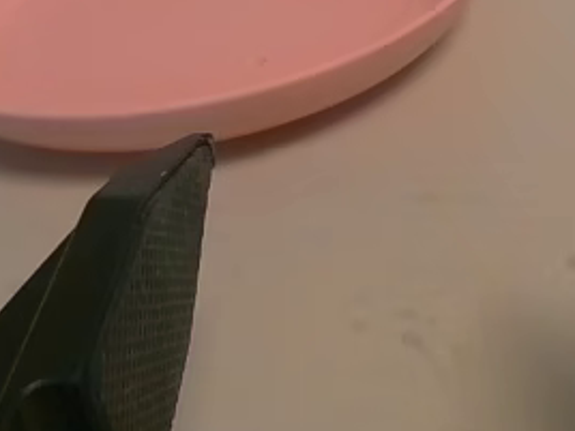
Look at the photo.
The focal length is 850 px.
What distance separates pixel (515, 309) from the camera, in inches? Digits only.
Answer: 6.8
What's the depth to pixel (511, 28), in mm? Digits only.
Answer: 251
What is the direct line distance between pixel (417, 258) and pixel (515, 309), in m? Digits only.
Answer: 0.026
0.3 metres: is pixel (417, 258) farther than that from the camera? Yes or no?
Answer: No
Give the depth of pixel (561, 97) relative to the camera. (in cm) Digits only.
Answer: 22.1
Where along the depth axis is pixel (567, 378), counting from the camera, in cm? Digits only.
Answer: 15.8
